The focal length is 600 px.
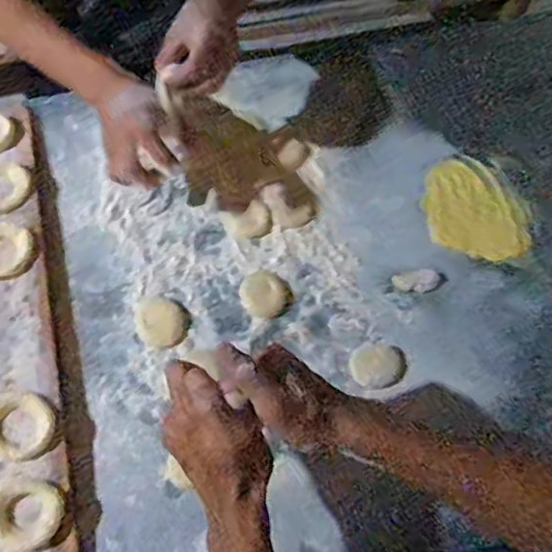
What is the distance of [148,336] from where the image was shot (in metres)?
0.618

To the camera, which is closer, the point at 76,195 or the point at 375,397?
the point at 375,397

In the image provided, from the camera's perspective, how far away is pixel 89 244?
668 millimetres

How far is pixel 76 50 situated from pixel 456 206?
1.557 feet

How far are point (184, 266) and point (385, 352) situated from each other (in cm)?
23.6

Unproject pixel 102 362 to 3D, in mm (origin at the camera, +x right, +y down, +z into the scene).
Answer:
(-181, 90, 617)

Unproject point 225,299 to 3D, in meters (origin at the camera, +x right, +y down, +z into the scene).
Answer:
(-0.057, 0.026, 0.657)

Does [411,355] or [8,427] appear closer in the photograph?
[8,427]

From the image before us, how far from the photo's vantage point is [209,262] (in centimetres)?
67.1

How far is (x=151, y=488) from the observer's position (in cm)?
57.4

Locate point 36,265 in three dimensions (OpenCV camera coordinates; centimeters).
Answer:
(-26.1, -1.1, 63.1)

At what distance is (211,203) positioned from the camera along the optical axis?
69.8 centimetres

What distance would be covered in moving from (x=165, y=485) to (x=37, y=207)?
1.096 feet

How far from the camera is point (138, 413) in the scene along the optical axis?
1.986ft

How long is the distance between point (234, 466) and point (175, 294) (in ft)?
0.870

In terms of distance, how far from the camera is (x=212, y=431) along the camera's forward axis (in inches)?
16.71

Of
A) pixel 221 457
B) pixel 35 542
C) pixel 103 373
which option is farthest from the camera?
pixel 103 373

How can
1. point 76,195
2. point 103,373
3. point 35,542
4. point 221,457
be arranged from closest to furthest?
point 221,457 → point 35,542 → point 103,373 → point 76,195

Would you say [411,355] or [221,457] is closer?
[221,457]

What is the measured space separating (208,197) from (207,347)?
0.594 ft

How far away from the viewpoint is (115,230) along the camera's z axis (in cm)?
68.1

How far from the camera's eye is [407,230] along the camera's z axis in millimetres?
697

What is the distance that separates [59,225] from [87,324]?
0.416 ft
